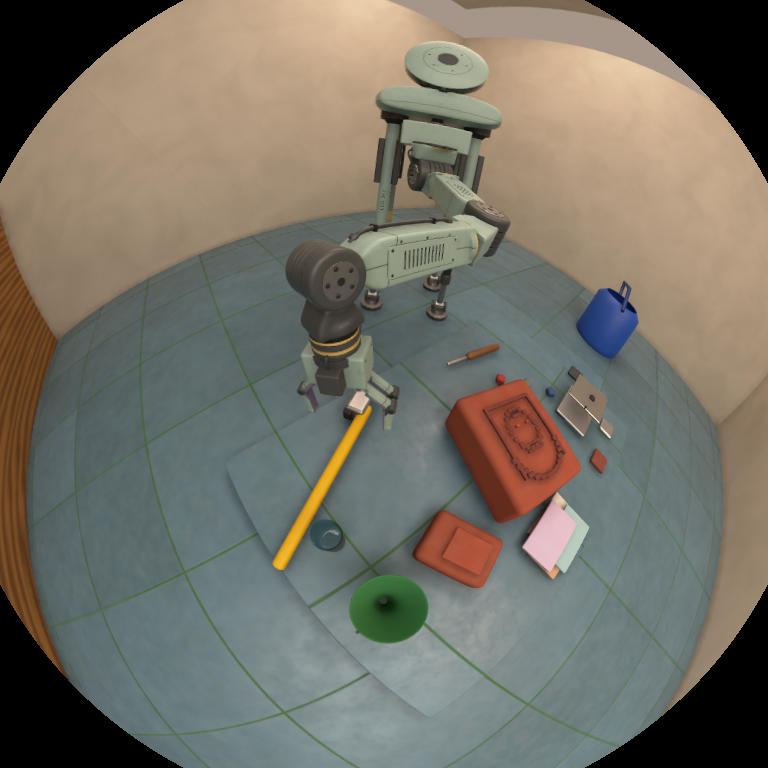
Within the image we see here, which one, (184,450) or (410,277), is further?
(184,450)

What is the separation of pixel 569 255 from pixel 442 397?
2.206m

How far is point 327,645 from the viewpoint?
0.373 m

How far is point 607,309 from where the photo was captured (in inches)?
40.18

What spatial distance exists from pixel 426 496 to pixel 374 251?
55.2cm

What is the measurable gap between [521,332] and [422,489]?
33.99 inches

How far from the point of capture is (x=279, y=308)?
107.8 cm

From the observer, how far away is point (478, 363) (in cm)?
90.3

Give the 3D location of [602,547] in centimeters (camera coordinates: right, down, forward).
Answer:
(72.4, 54.2, 52.5)

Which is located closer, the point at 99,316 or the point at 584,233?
the point at 99,316

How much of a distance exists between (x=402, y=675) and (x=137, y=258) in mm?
2513

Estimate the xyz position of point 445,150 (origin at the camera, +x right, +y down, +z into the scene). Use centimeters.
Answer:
(16.8, -63.7, 49.7)

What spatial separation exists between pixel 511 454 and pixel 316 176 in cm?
235.3

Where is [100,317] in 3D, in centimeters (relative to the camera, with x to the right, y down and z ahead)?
(-196.7, -46.1, 99.0)

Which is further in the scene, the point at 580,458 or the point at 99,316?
the point at 99,316

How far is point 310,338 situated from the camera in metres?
0.298

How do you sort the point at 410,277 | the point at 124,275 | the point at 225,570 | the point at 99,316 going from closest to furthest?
the point at 410,277 → the point at 225,570 → the point at 99,316 → the point at 124,275

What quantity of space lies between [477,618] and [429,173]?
1.124 m

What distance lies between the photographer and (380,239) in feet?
0.814

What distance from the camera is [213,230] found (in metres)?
1.439

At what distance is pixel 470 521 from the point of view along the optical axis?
1.833ft

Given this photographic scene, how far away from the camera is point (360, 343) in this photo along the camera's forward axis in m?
0.324

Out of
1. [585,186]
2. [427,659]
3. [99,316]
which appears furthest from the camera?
[585,186]
